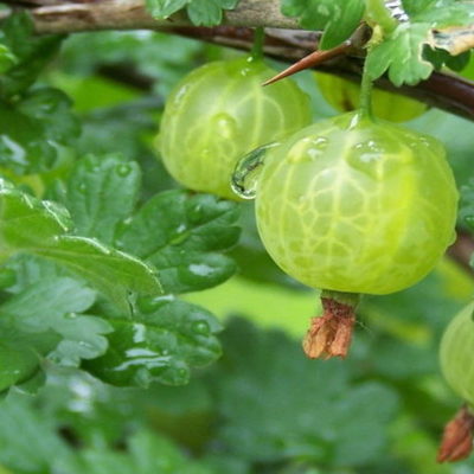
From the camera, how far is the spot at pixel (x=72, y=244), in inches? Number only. 6.3
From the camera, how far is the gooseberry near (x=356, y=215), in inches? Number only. 6.0
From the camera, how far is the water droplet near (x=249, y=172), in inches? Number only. 6.8
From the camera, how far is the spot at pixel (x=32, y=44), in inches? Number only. 7.8
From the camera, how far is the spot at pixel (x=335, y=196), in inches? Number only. 6.0
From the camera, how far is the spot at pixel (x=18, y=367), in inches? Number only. 6.7
